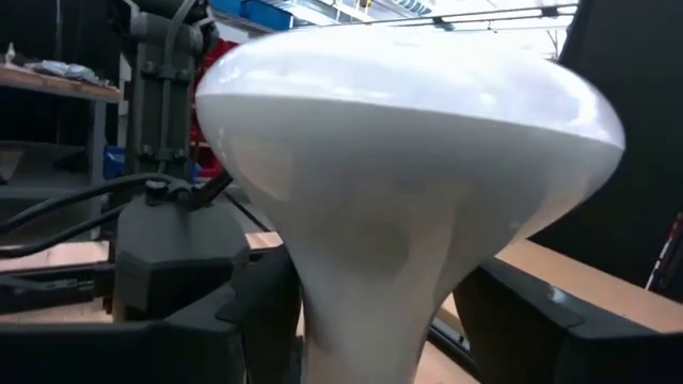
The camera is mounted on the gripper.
Compared with the surface at 275,305, is the surface at 585,24 closer to the camera? -> no
How far is the surface at 148,54 from where the picture was taken? Measure in centimetres. -> about 25.4 cm
From the camera's point of view, how much farther is the surface at 149,178 than the surface at 487,344? Measure in centimetres. -> about 10.5 cm
How far into the scene is the surface at 122,304, counting from the camera? Measure in centimetres. -> about 16.9 cm
please estimate depth for the surface at 347,249
Measure in centimetres. -> about 7.1 cm
